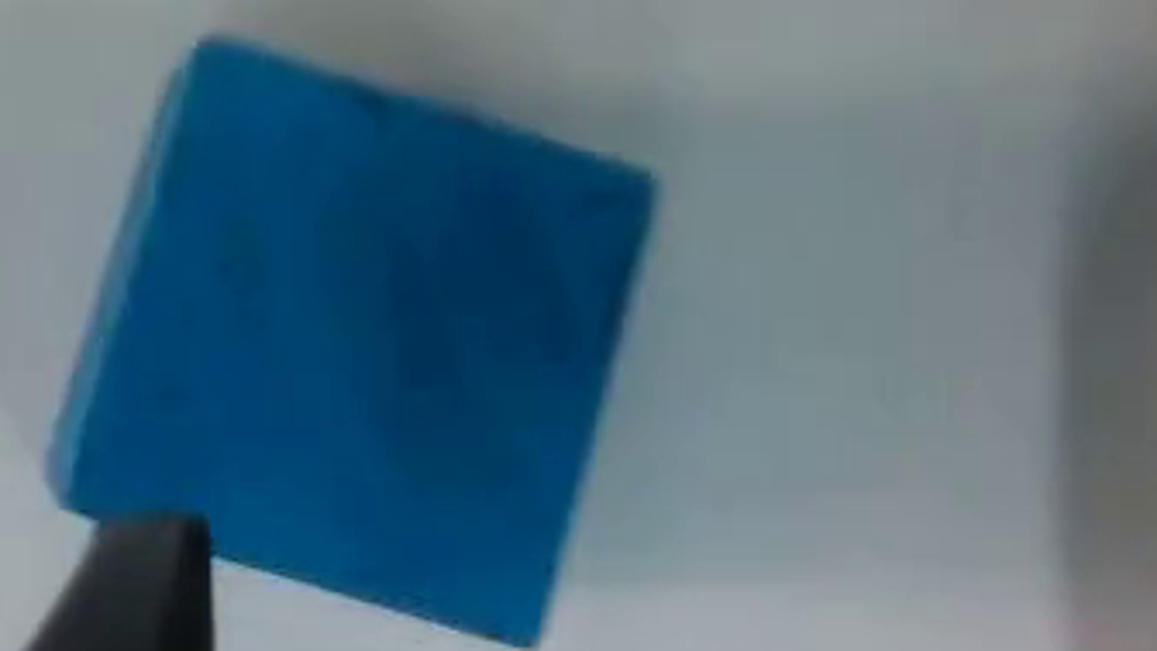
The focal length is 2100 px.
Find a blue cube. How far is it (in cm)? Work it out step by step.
Position in the image: (352, 335)
Endpoints: (286, 572), (429, 105)
Span in the image = √((429 − 286)² + (572 − 105)²) = 488 px
Physical span ≈ 4.7 cm
Depth = focal length × physical span / span in the image = 2100 × 4.7 / 488 = 20.2 cm
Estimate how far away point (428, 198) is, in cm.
20.7
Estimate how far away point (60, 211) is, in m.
0.249
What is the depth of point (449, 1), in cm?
25.9
